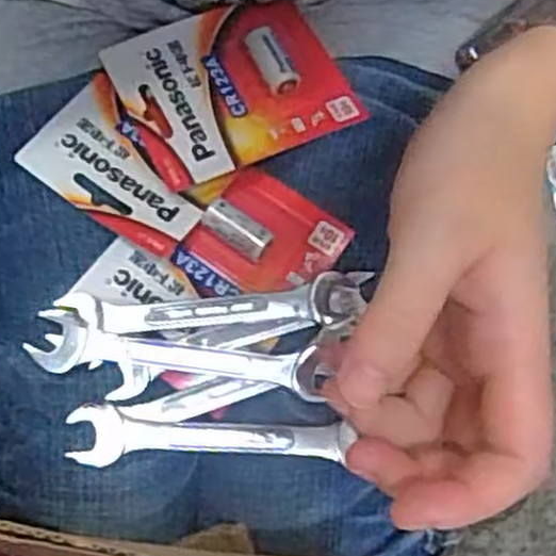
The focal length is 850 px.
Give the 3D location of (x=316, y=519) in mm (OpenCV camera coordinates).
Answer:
(17, 108, 392)

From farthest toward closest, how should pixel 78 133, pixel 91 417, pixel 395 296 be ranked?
pixel 78 133
pixel 91 417
pixel 395 296

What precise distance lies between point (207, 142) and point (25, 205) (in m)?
0.094

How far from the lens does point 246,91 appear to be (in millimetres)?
425

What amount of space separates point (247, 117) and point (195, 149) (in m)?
0.033

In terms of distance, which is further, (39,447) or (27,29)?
(27,29)

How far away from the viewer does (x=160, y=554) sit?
0.858ft

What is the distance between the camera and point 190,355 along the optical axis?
0.394m

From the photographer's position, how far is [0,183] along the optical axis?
1.354ft

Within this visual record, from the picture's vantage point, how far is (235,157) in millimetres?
407

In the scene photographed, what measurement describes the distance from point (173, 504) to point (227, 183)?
152mm

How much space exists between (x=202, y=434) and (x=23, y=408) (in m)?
0.082

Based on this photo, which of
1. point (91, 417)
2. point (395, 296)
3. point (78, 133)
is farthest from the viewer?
point (78, 133)

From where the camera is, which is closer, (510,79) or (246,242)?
(510,79)

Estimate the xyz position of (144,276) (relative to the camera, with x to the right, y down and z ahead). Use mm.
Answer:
(-64, -1, 403)

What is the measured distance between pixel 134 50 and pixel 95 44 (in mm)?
22

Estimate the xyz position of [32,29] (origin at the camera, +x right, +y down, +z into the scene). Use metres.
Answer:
(-0.127, -0.128, 0.423)

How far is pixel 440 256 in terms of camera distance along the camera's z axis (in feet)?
0.767

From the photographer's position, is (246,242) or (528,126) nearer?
(528,126)

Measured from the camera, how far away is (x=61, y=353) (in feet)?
1.255

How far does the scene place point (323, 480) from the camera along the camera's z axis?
394mm

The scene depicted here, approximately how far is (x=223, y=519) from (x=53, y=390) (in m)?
0.096

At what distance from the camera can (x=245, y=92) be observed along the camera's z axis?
1.394 ft
